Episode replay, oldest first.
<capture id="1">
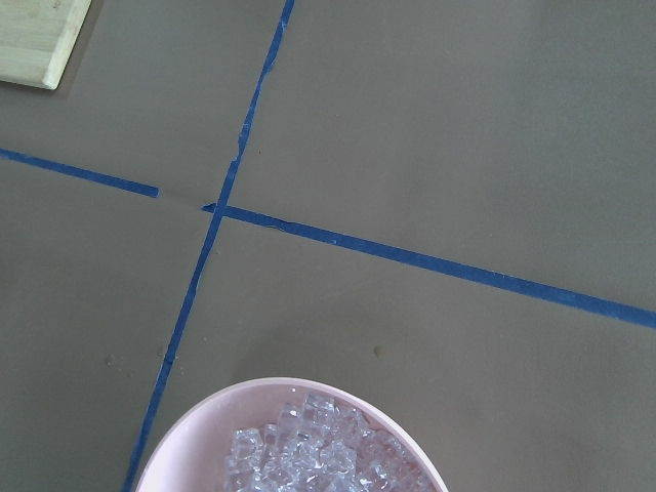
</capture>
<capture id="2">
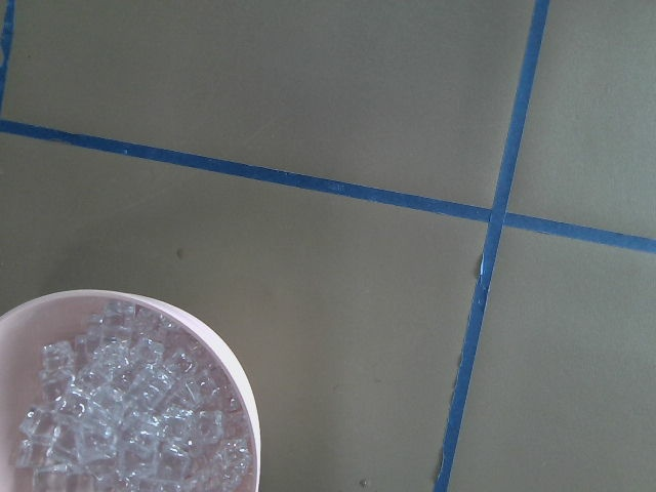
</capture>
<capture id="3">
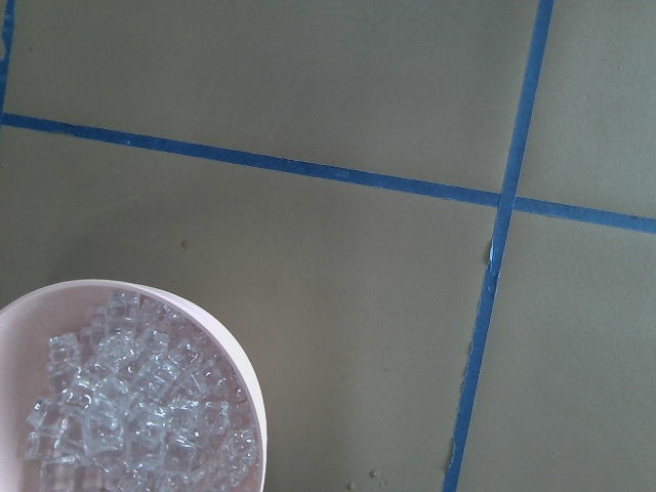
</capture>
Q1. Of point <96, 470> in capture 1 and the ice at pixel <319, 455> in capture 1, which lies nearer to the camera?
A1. I'd say the ice at pixel <319, 455> in capture 1.

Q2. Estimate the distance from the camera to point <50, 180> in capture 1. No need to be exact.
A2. Somewhere near 501 mm.

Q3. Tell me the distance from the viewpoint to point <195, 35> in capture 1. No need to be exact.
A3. The camera is 472 mm from point <195, 35> in capture 1.

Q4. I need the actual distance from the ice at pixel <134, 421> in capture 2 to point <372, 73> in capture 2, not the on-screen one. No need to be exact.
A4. Just about 308 mm.

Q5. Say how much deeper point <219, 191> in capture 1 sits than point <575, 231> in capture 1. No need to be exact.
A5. My estimate is 104 mm.

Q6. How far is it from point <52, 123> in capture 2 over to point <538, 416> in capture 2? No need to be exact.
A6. 443 mm or so.

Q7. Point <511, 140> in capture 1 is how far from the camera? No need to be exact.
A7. Estimated at 348 mm.

